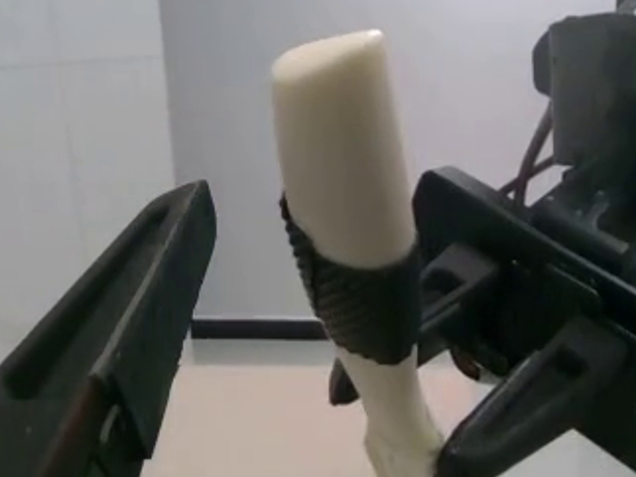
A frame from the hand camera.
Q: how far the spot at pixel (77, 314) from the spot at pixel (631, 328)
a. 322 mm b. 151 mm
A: b
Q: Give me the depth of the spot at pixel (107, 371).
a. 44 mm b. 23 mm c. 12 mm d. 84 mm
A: d
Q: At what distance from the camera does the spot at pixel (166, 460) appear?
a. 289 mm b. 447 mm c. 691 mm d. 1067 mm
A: c
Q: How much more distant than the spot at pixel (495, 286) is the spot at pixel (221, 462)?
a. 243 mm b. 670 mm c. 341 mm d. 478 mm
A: d
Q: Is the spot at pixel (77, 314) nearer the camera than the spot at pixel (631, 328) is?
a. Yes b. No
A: a
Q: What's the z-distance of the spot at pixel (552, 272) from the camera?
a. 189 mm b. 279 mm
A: a
